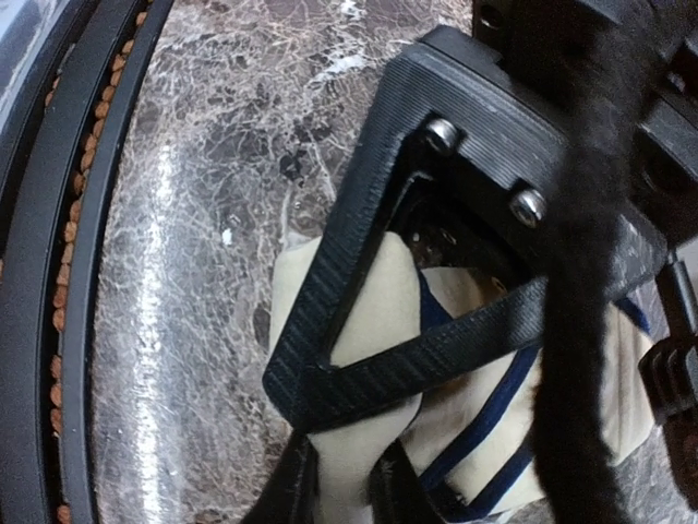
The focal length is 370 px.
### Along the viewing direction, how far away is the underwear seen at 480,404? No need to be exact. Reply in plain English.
The camera is 102 mm from the underwear seen at 480,404.

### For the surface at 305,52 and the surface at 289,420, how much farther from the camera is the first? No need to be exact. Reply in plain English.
I'd say 66 mm.

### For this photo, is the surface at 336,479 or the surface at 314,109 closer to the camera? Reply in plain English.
The surface at 336,479 is closer.

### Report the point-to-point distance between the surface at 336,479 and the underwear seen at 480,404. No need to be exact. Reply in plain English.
roughly 52 mm

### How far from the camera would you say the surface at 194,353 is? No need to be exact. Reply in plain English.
Estimated at 103 mm.

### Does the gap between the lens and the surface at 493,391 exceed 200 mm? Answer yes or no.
no

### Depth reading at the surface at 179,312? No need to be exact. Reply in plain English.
The surface at 179,312 sits about 105 mm away.

